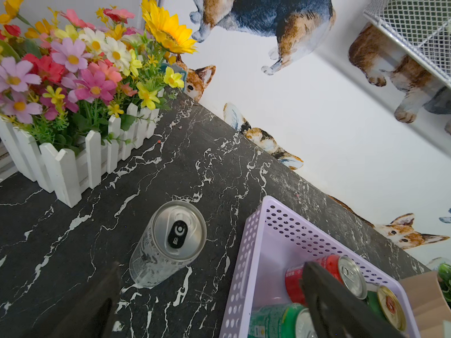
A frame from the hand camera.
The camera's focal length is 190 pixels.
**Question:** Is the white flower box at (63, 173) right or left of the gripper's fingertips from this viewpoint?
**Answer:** left

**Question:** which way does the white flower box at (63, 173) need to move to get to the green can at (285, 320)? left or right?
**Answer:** right

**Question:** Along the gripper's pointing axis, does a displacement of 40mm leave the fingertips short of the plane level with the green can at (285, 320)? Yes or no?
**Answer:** yes

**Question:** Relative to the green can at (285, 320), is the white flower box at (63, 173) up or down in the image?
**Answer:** up

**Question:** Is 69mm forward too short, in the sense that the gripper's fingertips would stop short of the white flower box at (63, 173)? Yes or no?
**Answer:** yes

